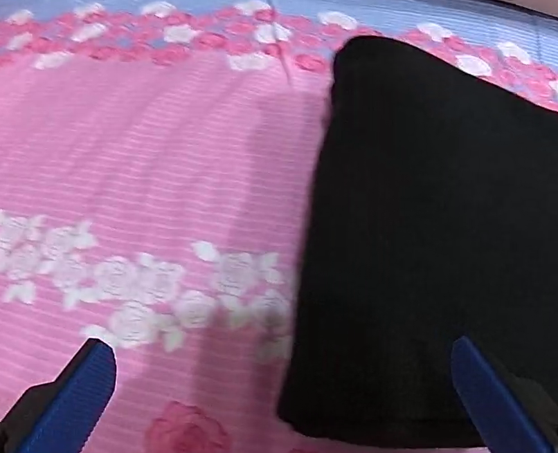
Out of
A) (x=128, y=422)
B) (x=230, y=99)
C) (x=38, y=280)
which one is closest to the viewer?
(x=128, y=422)

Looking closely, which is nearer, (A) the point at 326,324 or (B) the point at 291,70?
(A) the point at 326,324

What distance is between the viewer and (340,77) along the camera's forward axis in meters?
0.28

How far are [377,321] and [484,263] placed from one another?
0.06 m

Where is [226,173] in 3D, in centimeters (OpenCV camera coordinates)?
(-3.3, -3.4, 27.0)

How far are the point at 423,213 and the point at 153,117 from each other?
0.21 metres

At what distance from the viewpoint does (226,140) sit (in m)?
0.29

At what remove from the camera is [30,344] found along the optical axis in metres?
0.19

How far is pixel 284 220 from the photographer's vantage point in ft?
0.82

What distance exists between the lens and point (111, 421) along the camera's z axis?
17.4 centimetres

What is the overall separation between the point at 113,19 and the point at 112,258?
1.051 ft

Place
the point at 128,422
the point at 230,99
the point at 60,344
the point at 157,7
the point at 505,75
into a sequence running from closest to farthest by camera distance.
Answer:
1. the point at 128,422
2. the point at 60,344
3. the point at 230,99
4. the point at 505,75
5. the point at 157,7

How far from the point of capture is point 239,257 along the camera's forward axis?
0.23 m

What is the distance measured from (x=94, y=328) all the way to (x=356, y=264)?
0.14 metres

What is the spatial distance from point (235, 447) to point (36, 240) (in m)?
0.17

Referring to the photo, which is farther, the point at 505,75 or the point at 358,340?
the point at 505,75

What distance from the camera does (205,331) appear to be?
0.673ft

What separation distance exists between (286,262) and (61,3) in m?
0.47

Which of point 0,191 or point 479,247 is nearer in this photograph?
point 479,247

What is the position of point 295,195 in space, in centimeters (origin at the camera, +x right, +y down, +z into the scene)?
(1.0, -1.9, 26.1)

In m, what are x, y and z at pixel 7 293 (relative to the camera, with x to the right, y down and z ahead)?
(-0.157, 0.040, 0.209)

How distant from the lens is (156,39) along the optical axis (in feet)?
1.24

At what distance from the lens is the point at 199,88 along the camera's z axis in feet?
1.07
